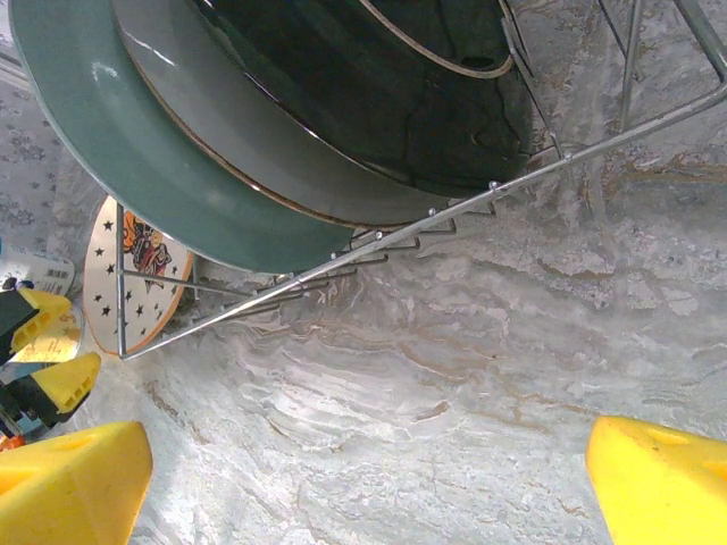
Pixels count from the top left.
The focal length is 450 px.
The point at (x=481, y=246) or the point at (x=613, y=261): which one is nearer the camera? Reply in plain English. For the point at (x=481, y=246) versus the point at (x=613, y=261), closer to the camera is the point at (x=613, y=261).
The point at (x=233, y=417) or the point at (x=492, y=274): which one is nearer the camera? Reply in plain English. For the point at (x=233, y=417) versus the point at (x=492, y=274), closer to the camera is the point at (x=492, y=274).
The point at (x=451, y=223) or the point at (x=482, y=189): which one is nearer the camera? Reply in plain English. For the point at (x=451, y=223) versus the point at (x=482, y=189), closer to the camera is the point at (x=482, y=189).
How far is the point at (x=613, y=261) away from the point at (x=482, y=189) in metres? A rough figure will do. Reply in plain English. The vector from the point at (x=613, y=261) to the point at (x=482, y=189) has a length of 0.09 m.
